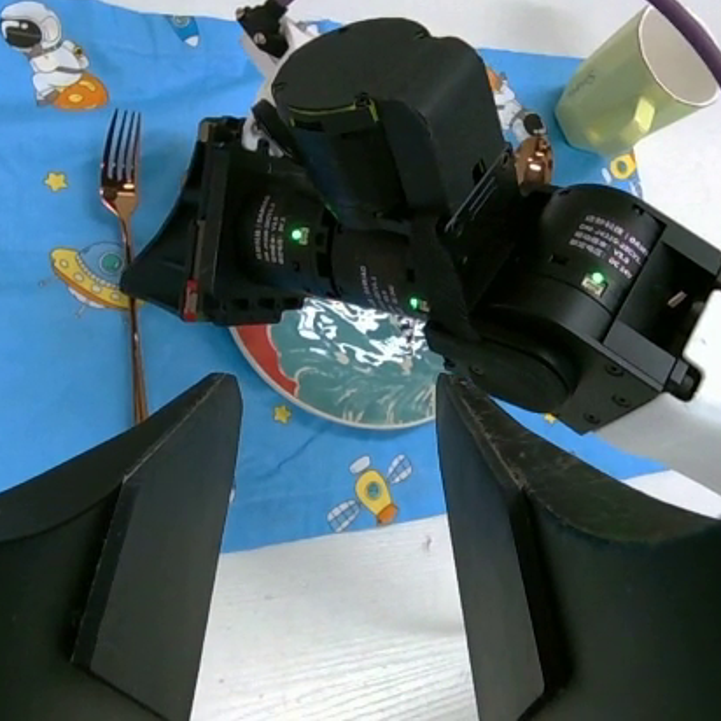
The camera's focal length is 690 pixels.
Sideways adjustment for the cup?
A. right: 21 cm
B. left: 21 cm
A.
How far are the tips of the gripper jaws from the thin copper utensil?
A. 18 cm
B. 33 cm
B.
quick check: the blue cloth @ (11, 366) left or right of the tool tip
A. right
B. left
B.
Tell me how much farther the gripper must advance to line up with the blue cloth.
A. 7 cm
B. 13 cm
B.
